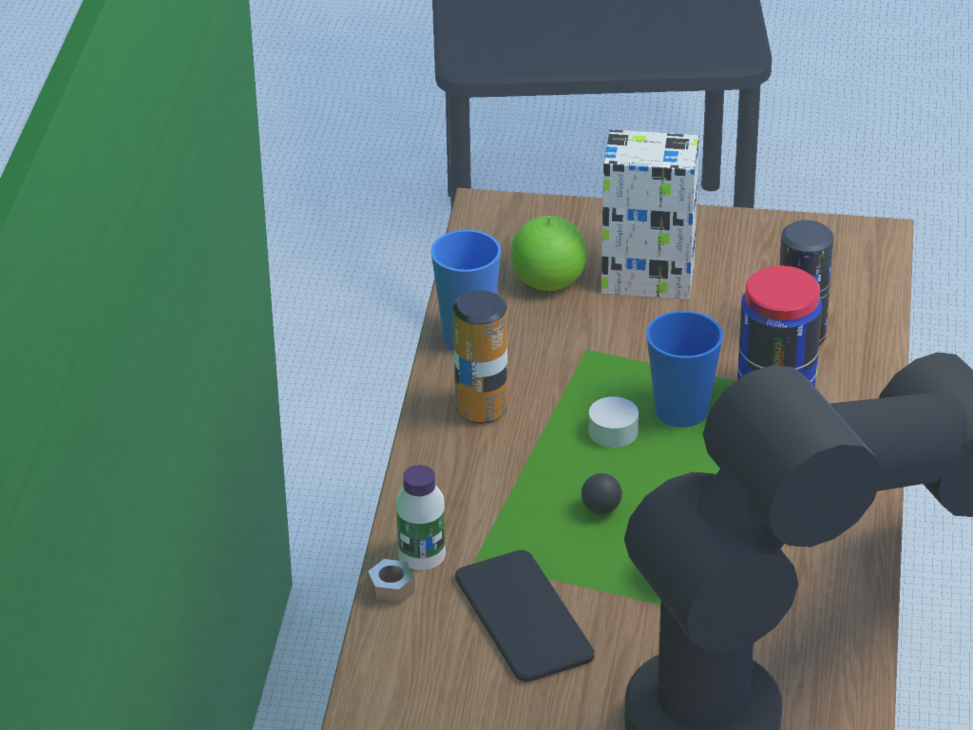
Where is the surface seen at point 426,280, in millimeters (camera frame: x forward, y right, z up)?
(4155, -87, 121)

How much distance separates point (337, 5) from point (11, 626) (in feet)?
8.237

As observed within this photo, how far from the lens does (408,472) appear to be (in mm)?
2697

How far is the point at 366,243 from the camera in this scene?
422.8 cm

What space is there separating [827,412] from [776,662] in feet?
1.106

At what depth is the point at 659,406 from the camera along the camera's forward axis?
2.893 m

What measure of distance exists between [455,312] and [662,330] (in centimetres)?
21.3

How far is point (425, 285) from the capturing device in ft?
13.604

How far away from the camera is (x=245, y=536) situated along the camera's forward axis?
3332 millimetres

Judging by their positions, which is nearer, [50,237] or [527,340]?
[50,237]

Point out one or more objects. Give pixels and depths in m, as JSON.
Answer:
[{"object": "cup", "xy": [463, 271], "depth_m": 2.915}, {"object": "phone", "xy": [524, 615], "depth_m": 2.676}]

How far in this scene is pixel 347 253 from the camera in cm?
421.0

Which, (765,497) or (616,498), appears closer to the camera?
(765,497)

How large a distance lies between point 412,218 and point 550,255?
4.155 ft

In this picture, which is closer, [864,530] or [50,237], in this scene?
[50,237]

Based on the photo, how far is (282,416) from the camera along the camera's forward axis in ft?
12.862

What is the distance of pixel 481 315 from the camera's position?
2.826 metres

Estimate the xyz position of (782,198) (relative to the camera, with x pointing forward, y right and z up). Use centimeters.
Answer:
(430.4, 44.1, 24.8)
